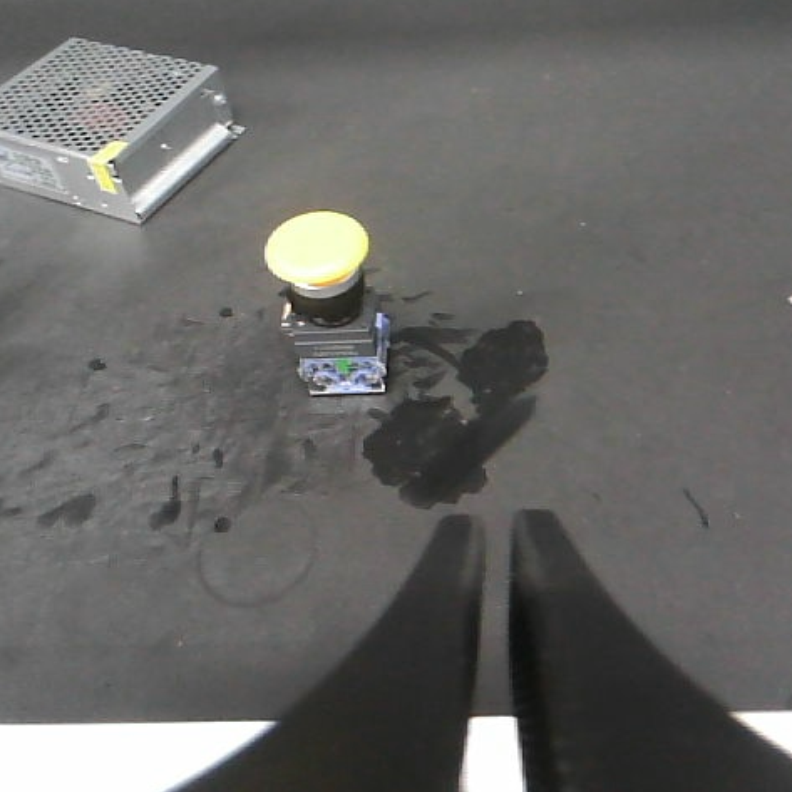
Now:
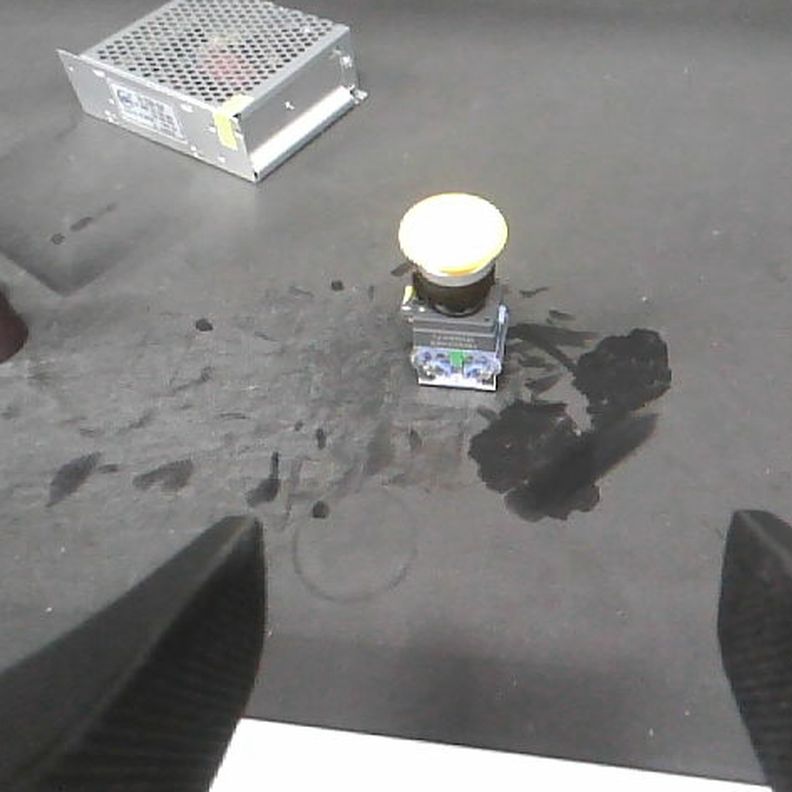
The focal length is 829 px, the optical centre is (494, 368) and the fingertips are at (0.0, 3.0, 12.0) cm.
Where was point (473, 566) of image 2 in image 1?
[371, 557]
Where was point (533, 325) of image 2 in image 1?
[417, 328]
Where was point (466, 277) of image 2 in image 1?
[334, 288]
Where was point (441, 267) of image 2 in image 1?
[308, 280]
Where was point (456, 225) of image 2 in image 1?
[318, 240]
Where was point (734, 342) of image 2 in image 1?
[603, 322]
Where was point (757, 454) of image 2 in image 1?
[629, 421]
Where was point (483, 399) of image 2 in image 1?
[373, 402]
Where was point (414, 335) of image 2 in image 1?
[297, 349]
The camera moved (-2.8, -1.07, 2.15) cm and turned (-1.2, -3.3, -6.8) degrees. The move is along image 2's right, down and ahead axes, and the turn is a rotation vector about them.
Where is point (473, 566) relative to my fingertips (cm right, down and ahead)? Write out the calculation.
Same point in image 1: (371, 557)
Lens distortion: small
With the camera's turn undone = (371, 557) rotated by (1.2, 3.3, 6.8) degrees = (400, 525)
Disparity in x = 400 - 473 = -73 px
Pixels from centre = 400 - 494 = -94 px
Depth = (focal length * move right - pixels from centre * move ahead) / disparity = (829 * (-2.8) - (-94) * 2.15) / (-73) = (-2321.2 - (-202.1)) / (-73) = -2119.1 / (-73) = 29.0 cm
Right of the camera = (x - centre x) * depth / focal length = (473 - 494) * 29.0 / 829 = -0.7 cm
Down from the camera = (y - centre y) * depth / focal length = (566 - 368) * 29.0 / 829 = 6.9 cm
Offset = (right, down, depth) - fingertips = (-0.7, 6.9, 29.0) - (0.0, 3.0, 12.0) = (-0.7, 3.9, 17.0) cm
Between the fingers? no
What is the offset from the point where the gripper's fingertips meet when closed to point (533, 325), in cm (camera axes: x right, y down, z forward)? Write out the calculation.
Same point in image 1: (417, 328)
Lens distortion: small
With the camera's turn undone = (417, 328) rotated by (1.2, 3.3, 6.8) degrees = (471, 305)
Disparity in x = 471 - 533 = -62 px
Pixels from centre = 471 - 494 = -23 px
Depth = (focal length * move right - pixels from centre * move ahead) / disparity = (829 * (-2.8) - (-23) * 2.15) / (-62) = (-2321.2 - (-49.45)) / (-62) = -2271.75 / (-62) = 36.6 cm
Right of the camera = (x - centre x) * depth / focal length = (533 - 494) * 36.6 / 829 = 1.7 cm
Down from the camera = (y - centre y) * depth / focal length = (325 - 368) * 36.6 / 829 = -1.9 cm
Offset = (right, down, depth) - fingertips = (1.7, -1.9, 36.6) - (0.0, 3.0, 12.0) = (1.7, -4.9, 24.6) cm
Between the fingers? no
